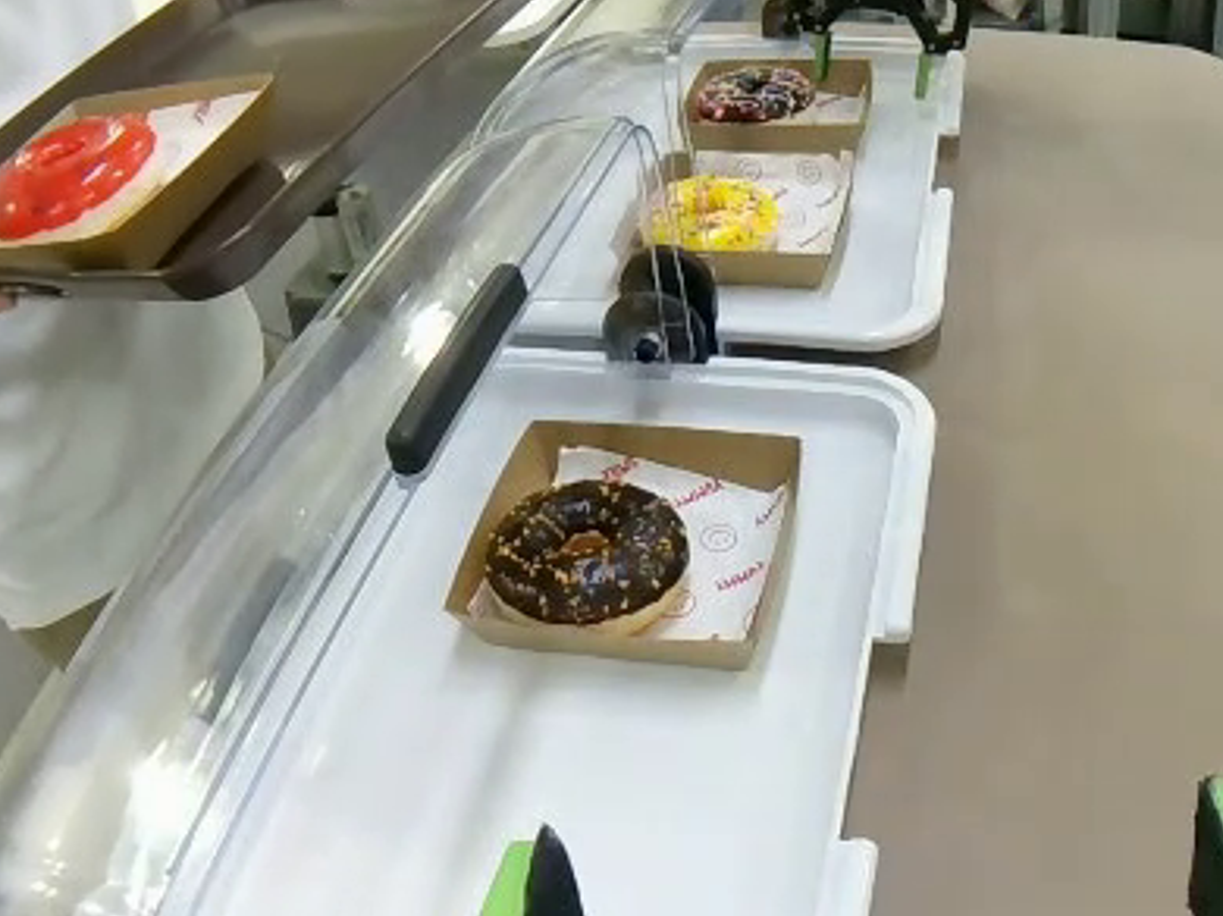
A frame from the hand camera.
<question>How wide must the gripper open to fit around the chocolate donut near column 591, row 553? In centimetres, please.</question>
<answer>9.1 cm</answer>
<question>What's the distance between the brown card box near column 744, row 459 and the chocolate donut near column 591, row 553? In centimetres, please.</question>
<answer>9.5 cm</answer>
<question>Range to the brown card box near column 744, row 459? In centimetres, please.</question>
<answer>56.1 cm</answer>
